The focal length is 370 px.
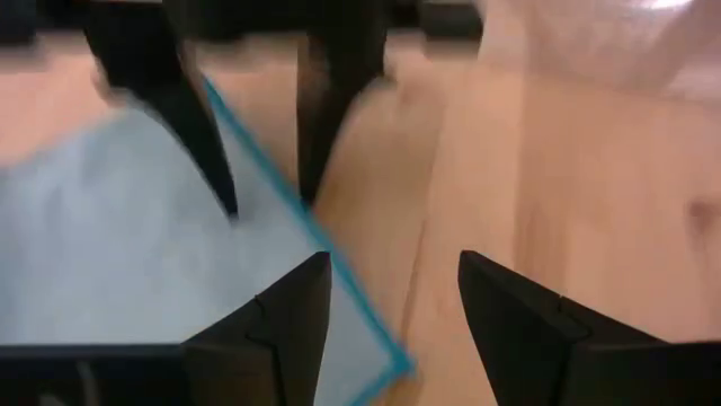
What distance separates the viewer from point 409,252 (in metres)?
0.178

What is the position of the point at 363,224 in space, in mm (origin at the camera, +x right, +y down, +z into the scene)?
(0, 9, 184)

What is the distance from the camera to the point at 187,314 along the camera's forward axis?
16.1 centimetres

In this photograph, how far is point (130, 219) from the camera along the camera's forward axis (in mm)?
180

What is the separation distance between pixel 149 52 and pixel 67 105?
13.4 centimetres

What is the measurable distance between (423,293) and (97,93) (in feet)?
0.729

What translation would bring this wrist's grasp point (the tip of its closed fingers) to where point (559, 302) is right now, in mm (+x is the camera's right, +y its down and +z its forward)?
(29, 0, -38)

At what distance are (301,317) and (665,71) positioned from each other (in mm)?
299

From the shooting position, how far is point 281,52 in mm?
237

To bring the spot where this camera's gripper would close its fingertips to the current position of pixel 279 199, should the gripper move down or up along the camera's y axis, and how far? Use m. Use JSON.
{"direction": "up", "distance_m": 0.023}

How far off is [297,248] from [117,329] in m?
0.084

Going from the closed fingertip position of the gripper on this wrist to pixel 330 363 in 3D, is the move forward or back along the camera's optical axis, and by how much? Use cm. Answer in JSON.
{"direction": "forward", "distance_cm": 4.4}

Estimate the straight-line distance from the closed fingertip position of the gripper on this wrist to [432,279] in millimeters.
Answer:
68

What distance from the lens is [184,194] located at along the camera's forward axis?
188 mm

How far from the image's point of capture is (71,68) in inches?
8.86

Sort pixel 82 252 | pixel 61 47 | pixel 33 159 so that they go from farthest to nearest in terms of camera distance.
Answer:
pixel 61 47
pixel 33 159
pixel 82 252

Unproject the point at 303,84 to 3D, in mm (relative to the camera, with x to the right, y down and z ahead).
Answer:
(-27, -55, 165)

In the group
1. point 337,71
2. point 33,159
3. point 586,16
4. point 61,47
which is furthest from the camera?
point 586,16

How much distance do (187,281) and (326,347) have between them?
71 millimetres

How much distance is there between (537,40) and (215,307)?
0.867 feet

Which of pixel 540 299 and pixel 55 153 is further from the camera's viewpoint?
pixel 55 153

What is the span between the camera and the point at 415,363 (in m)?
0.155

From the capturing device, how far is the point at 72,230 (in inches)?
6.96

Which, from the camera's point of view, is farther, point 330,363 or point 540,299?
point 330,363

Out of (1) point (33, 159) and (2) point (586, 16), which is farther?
(2) point (586, 16)

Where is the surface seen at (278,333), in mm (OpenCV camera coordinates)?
(-14, 21, 61)

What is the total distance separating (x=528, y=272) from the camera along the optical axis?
0.176 meters
